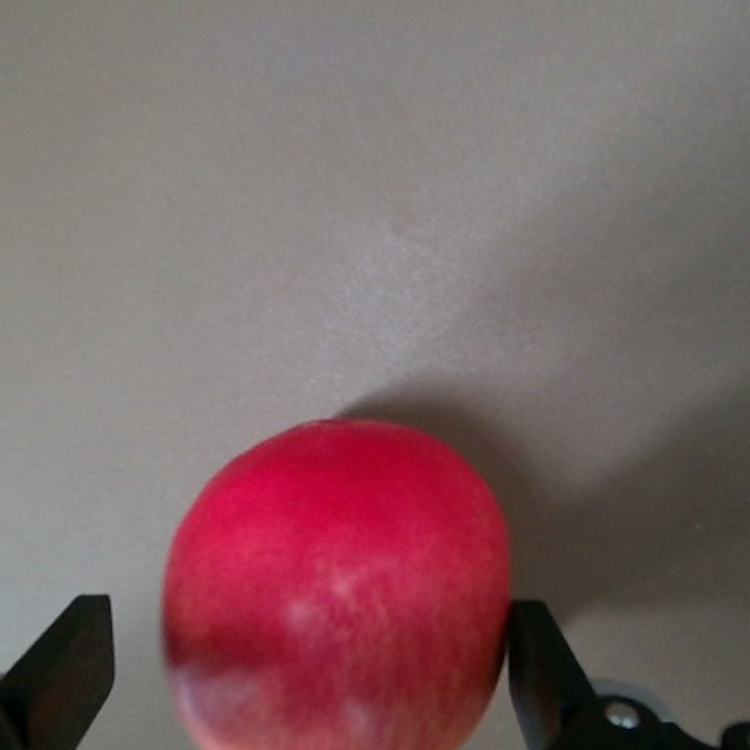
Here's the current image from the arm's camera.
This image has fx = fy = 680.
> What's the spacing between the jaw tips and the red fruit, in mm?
~41 mm.
